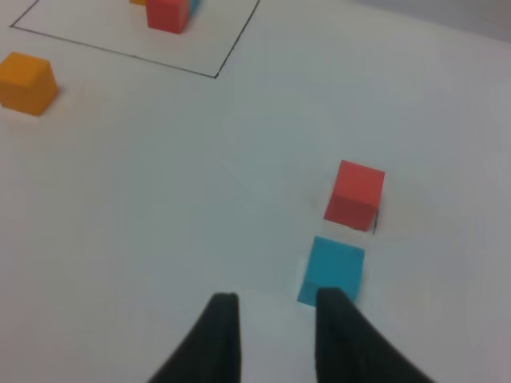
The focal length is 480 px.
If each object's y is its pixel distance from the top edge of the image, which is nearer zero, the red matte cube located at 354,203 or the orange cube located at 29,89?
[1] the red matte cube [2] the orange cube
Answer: [2]
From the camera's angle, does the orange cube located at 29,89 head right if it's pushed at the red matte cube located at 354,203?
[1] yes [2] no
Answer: [1]
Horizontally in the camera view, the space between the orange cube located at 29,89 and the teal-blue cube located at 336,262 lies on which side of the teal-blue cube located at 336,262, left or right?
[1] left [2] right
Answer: [1]
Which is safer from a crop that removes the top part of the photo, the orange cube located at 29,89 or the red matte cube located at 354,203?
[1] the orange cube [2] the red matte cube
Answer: [2]
